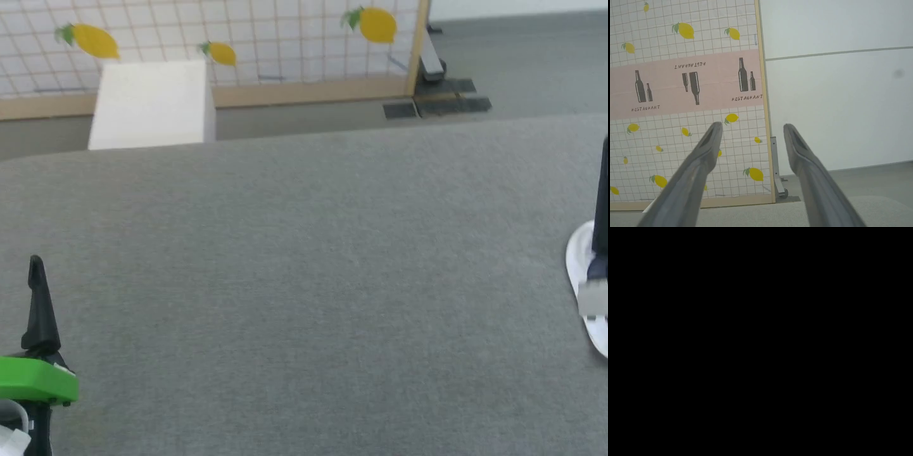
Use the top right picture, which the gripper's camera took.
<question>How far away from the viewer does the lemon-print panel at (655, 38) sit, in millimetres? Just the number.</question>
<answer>719</answer>
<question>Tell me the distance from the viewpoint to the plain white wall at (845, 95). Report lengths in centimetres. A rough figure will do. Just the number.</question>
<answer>98</answer>
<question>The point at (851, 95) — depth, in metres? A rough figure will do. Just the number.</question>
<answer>0.98</answer>
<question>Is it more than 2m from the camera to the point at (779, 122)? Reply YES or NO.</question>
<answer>NO</answer>
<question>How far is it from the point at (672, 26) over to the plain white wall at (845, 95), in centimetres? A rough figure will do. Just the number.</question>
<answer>103</answer>
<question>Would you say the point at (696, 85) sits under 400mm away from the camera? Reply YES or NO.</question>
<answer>NO</answer>
